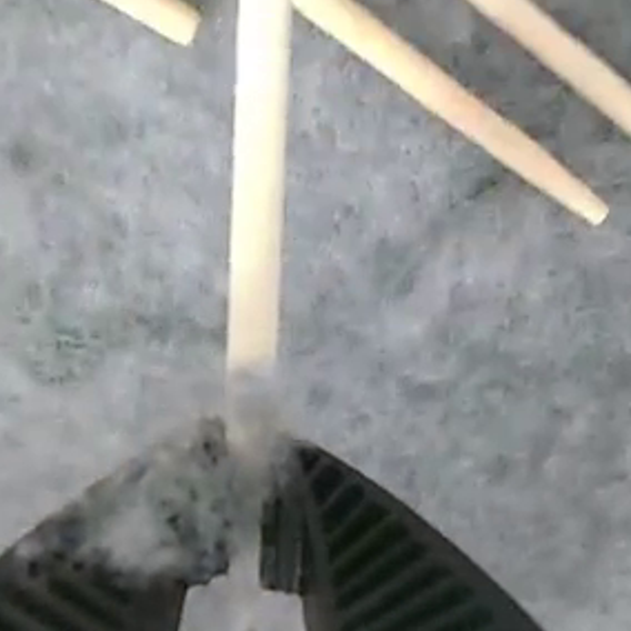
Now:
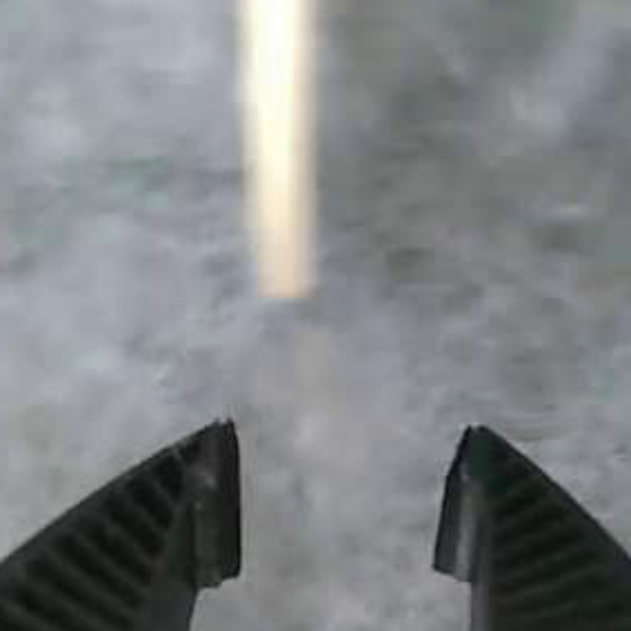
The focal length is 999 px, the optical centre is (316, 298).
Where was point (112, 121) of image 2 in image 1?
[129, 294]
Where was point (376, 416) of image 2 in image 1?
hidden
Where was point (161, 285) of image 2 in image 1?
[154, 397]
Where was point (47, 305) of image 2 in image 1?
[76, 403]
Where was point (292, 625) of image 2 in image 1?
[231, 625]
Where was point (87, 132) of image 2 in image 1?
[113, 299]
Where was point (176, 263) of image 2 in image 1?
[166, 384]
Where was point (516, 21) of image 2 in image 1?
[397, 259]
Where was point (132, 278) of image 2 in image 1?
[135, 391]
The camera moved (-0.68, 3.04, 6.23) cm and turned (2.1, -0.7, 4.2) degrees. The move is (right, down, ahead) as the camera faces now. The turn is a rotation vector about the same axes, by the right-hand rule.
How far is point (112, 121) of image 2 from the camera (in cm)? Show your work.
Same point in image 1: (129, 294)
Lens distortion: small
Corrected for the turn = (129, 294) rotated by (-2.1, 0.7, -4.2) degrees = (143, 344)
Disparity in y = 344 − 121 = 223 px
Pixels from centre = 344 − 298 = 46 px
Depth = (focal length × move down − pixels from centre × move ahead) ÷ disparity = (999 × 3.04 − 46 × 6.23) ÷ 223 = (3036.96 − 286.58) ÷ 223 = 2750.38 ÷ 223 = 12.3 cm
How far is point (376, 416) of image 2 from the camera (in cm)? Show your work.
Same point in image 1: hidden, so can't triangulate
Depth ≈ 14.1 cm
